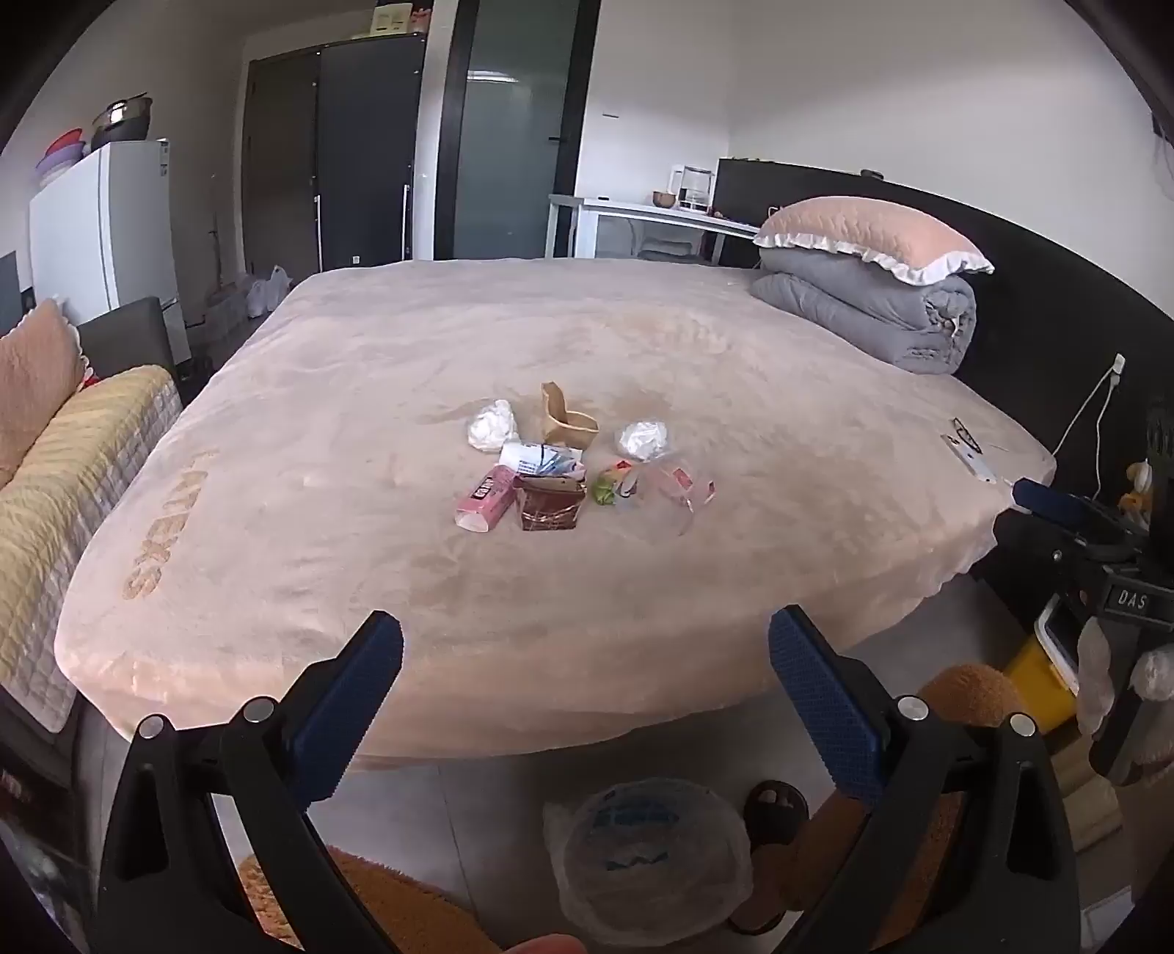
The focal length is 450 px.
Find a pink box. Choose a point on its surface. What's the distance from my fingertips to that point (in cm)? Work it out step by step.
Where the fingertips would meet: pixel (589, 608), depth ≈ 13.1 cm
Pink box: pixel (486, 505), depth ≈ 37.5 cm
Ahead = object depth − fingertip depth = 37.5 − 13.1 = 24.4 cm
Right of the fingertips ≈ -8.7 cm
Down from the fingertips ≈ -2.3 cm
Distance = √(ahead² + right² + down²) = √(24.4² + (-8.7)² + (-2.3)²) = 26.0 cm
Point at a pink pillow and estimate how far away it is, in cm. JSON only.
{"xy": [915, 246], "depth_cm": 77.3}
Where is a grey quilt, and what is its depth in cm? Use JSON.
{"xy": [919, 329], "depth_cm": 92.9}
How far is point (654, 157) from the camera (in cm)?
195.6
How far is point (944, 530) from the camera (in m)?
0.469
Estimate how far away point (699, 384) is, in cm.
68.6
